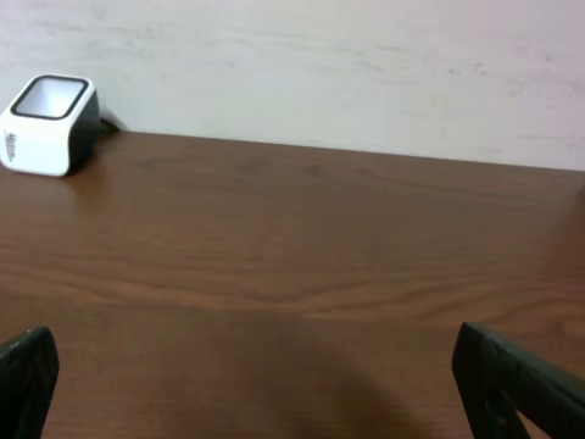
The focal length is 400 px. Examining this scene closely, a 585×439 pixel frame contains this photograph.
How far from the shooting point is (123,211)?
40.3 centimetres

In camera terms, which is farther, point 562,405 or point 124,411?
point 124,411

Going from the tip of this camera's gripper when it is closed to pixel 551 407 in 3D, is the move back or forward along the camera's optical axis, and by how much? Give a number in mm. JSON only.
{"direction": "back", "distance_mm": 24}

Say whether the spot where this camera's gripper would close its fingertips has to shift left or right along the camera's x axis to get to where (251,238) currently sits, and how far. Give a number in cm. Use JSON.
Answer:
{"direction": "left", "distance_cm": 3.2}

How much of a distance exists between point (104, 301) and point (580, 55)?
0.67m

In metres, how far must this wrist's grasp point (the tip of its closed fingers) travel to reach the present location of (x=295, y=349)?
0.21

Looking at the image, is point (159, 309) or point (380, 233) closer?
point (159, 309)

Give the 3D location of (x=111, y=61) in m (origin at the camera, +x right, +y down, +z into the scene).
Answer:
(-0.252, -0.220, 0.523)

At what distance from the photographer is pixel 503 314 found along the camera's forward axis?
1.192ft

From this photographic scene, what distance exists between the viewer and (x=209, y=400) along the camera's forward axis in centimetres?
24.7

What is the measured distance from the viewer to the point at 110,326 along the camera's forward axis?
11.04 inches

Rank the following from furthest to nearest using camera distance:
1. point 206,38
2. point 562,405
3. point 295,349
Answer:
point 206,38, point 295,349, point 562,405

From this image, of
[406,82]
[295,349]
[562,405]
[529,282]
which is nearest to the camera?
[562,405]

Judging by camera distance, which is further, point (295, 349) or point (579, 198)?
point (579, 198)

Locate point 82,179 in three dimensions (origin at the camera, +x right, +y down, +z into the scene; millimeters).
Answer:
(-249, -47, 443)

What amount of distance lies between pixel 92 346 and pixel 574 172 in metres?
0.73

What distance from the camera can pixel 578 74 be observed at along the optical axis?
591 millimetres

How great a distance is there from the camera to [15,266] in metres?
0.31

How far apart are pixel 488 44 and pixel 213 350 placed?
53.6 centimetres

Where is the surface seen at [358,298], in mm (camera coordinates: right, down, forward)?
(56, 68, 351)

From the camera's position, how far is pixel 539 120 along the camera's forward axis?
62.3cm

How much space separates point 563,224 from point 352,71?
329 mm

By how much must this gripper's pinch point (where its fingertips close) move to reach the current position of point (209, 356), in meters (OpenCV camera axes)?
(-0.049, 0.062, 0.180)

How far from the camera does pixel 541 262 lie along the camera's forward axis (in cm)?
44.0

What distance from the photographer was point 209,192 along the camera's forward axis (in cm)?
46.3

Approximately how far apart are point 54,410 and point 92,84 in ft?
1.28

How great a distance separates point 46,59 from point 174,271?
1.309 feet
